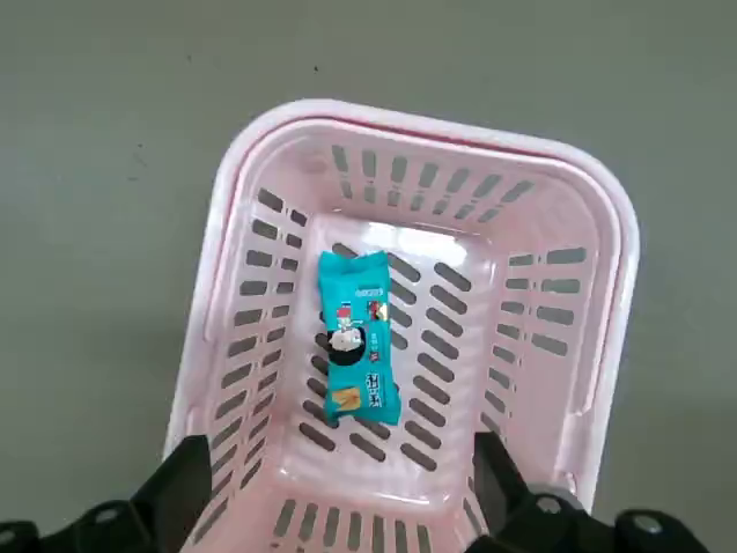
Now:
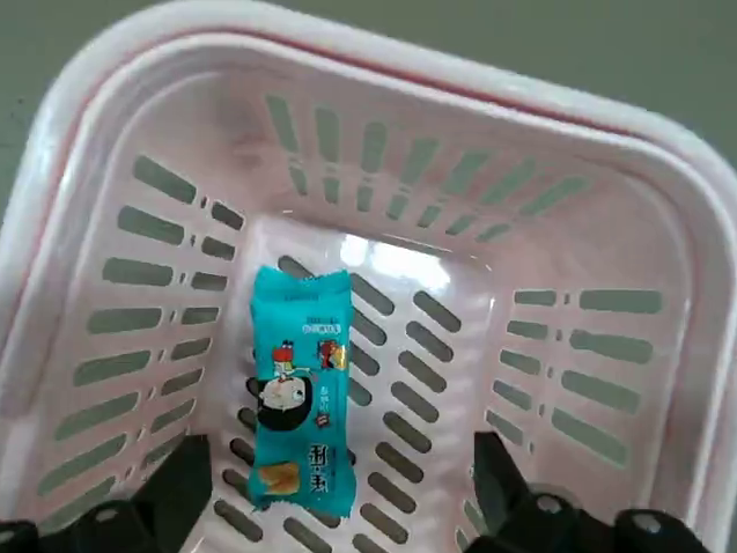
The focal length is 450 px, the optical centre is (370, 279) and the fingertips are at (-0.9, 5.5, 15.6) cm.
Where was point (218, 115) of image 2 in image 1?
[301, 158]
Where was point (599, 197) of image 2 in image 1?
[543, 191]
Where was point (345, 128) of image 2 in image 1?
[380, 159]
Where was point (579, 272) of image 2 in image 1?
[543, 239]
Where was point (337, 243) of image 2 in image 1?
[374, 231]
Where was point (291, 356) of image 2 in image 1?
[349, 313]
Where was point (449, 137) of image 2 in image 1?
[444, 161]
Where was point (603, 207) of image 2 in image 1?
[546, 197]
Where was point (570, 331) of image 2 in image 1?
[541, 281]
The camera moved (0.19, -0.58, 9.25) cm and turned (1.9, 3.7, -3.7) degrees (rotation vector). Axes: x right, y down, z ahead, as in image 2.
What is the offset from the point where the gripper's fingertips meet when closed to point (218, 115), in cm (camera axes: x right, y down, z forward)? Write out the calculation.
Same point in image 1: (301, 158)
Lens distortion: small
Without the rotation = (301, 158) rotated by (-1.9, -3.7, 3.7) degrees = (279, 167)
Parallax in x = 279 - 218 = 61 px
Pixels from centre = 279 - 370 = -91 px
Depth = (focal length * move right - pixels from centre * move ahead) / parallax = (450 * 0.19 - (-91) * 9.25) / 61 = (85.5 - (-841.75)) / 61 = 927.25 / 61 = 15.2 cm
Right of the camera = (x - centre x) * depth / focal length = (218 - 370) * 15.2 / 450 = -5.1 cm
Down from the camera = (y - centre y) * depth / focal length = (115 - 279) * 15.2 / 450 = -5.5 cm
Offset = (right, down, depth) - fingertips = (-5.1, -5.5, 15.2) - (-0.9, 5.5, 15.6) = (-4.2, -11.0, -0.4) cm
Would closing now pinch that exact spot? no
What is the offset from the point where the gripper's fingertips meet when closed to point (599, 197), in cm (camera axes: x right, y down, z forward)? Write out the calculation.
Same point in image 1: (543, 191)
Lens distortion: small
Without the rotation = (543, 191) rotated by (-1.9, -3.7, 3.7) degrees = (514, 218)
Parallax in x = 514 - 599 = -85 px
Pixels from centre = 514 - 370 = 144 px
Depth = (focal length * move right - pixels from centre * move ahead) / parallax = (450 * 0.19 - 144 * 9.25) / (-85) = (85.5 - 1332) / (-85) = -1246.5 / (-85) = 14.7 cm
Right of the camera = (x - centre x) * depth / focal length = (599 - 370) * 14.7 / 450 = 7.5 cm
Down from the camera = (y - centre y) * depth / focal length = (197 - 279) * 14.7 / 450 = -2.7 cm
Offset = (right, down, depth) - fingertips = (7.5, -2.7, 14.7) - (-0.9, 5.5, 15.6) = (8.4, -8.2, -0.9) cm
Would closing now pinch that exact spot? no
